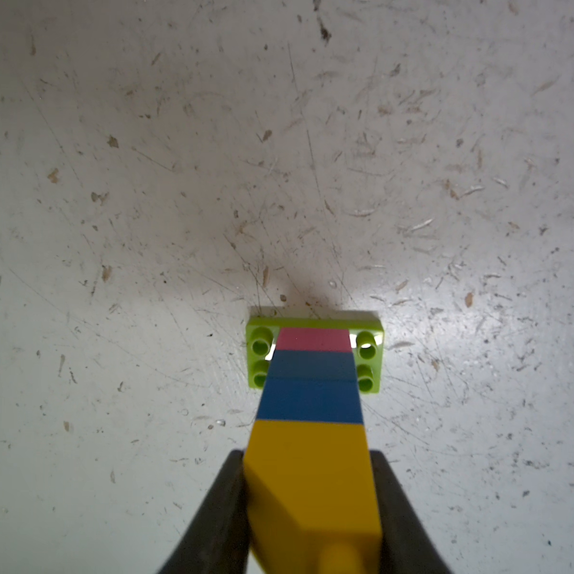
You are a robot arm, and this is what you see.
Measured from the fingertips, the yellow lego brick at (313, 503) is 2.9 centimeters away.
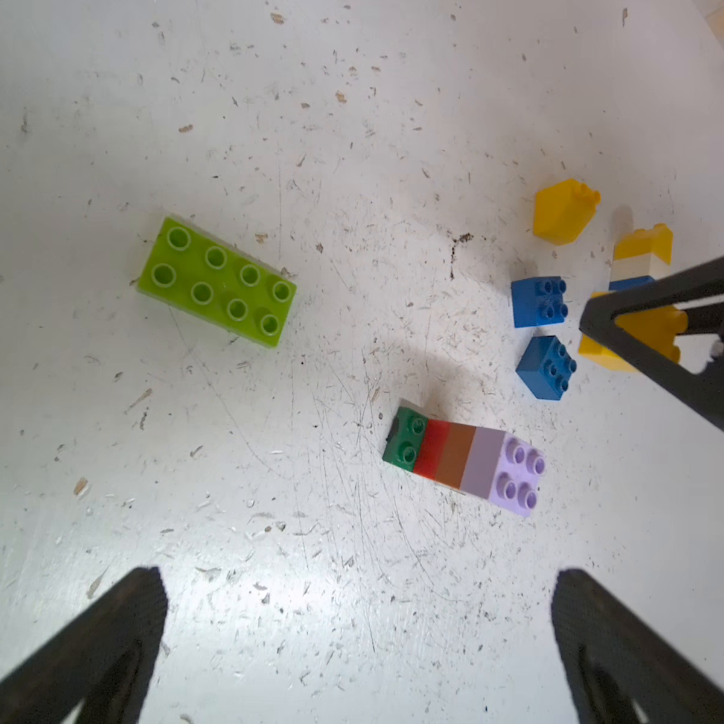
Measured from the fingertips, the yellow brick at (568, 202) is 28.6 centimeters away.
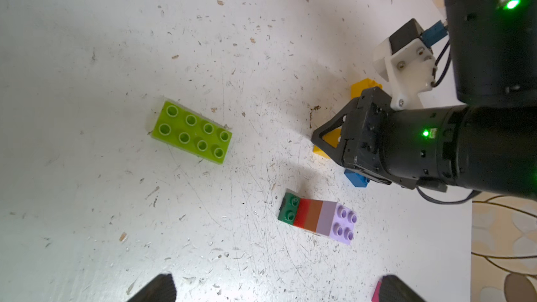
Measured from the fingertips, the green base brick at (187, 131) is 14.6 centimeters away.
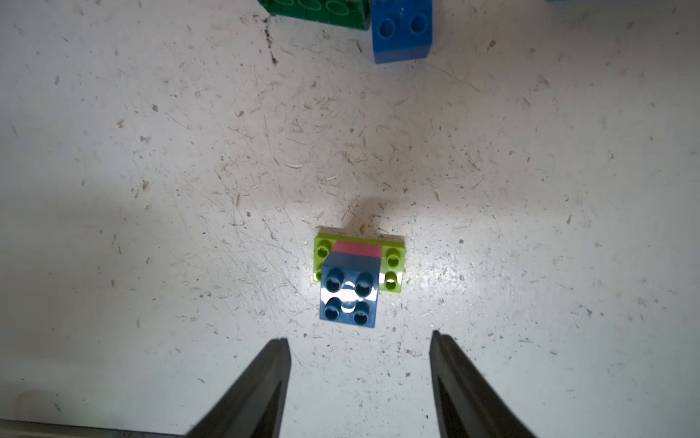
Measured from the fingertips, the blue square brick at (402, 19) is 15.6 centimeters away.
